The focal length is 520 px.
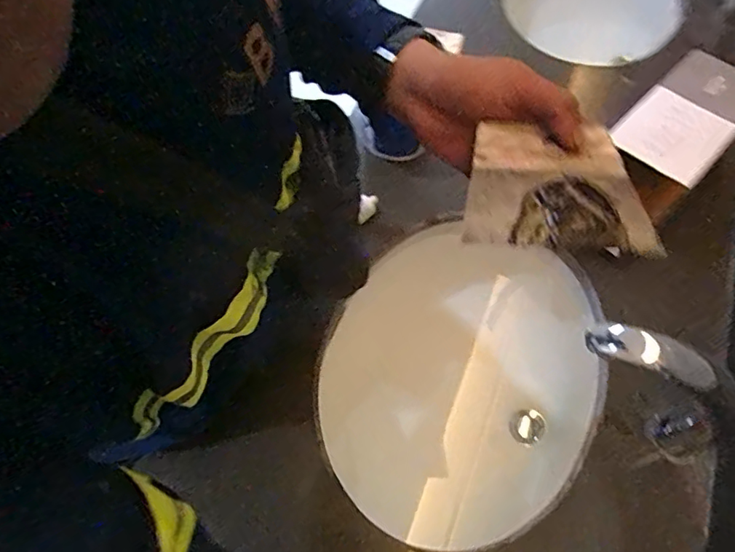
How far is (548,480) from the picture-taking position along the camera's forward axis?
0.706 metres

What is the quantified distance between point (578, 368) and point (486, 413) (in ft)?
0.486

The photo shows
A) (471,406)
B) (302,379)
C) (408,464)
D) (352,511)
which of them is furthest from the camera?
(471,406)

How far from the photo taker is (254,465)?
534 millimetres

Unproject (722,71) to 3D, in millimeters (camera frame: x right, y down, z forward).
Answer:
(477, -275, 697)

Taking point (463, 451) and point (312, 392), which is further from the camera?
point (463, 451)

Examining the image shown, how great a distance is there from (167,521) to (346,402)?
420mm

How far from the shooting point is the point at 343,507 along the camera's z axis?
0.553m

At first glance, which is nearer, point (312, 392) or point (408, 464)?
point (312, 392)

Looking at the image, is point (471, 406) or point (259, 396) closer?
point (259, 396)

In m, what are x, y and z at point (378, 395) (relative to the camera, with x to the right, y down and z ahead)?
(0.015, 0.171, 0.749)

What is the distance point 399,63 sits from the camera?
367 millimetres

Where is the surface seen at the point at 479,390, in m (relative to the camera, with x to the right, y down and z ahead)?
(0.171, 0.175, 0.795)

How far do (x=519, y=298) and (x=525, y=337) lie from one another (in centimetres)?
6.4

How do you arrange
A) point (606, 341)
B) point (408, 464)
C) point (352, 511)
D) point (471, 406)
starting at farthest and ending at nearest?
1. point (471, 406)
2. point (408, 464)
3. point (352, 511)
4. point (606, 341)

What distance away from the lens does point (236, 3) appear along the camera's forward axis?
1.185 ft

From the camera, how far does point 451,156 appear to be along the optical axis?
1.203 ft

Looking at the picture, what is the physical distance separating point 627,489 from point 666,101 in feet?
1.660

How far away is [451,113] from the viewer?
35.5cm

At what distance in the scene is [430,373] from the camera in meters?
0.787

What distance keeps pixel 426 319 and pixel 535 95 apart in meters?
0.535

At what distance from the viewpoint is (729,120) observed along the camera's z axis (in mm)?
661

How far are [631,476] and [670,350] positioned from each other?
187 mm
